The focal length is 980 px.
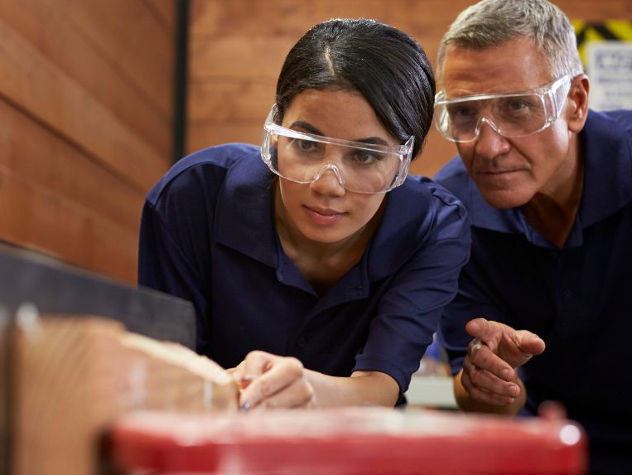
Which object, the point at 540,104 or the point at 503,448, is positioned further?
the point at 540,104

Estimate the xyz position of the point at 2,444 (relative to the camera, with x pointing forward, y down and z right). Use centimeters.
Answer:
(60, 13, -19)

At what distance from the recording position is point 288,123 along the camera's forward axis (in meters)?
1.66

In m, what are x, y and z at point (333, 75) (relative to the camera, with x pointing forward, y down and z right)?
(1.62, -0.27, 0.03)

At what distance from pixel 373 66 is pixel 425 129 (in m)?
0.19

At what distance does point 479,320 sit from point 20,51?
1843mm

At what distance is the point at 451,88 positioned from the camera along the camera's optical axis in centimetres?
196

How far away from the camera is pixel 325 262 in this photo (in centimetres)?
181

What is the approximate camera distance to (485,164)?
1.95 meters

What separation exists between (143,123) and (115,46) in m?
0.46

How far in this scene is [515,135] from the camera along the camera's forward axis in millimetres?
1911

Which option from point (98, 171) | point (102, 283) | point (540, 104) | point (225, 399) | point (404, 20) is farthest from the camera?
point (404, 20)

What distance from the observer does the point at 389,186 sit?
1660mm

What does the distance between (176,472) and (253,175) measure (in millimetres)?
1296

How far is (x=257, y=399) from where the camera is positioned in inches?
44.8

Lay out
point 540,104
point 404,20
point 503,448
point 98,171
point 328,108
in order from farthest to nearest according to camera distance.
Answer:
point 404,20 > point 98,171 > point 540,104 > point 328,108 > point 503,448

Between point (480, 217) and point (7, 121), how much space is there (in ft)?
4.85

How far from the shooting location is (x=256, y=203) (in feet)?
5.79

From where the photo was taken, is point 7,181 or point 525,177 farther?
point 7,181

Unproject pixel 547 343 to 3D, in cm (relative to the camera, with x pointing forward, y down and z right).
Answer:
(212, 23, 50)

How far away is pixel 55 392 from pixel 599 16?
4523 mm

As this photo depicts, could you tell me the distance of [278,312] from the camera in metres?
1.77

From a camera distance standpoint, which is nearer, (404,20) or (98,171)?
(98,171)
